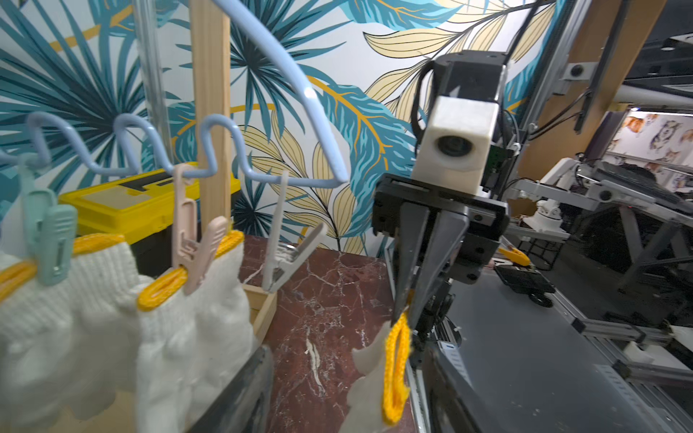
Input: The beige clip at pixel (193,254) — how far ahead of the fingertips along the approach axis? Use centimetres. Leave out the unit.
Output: 6.3
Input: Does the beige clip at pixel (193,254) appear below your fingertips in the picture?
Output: no
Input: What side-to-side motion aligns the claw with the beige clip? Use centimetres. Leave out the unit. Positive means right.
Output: -9.6
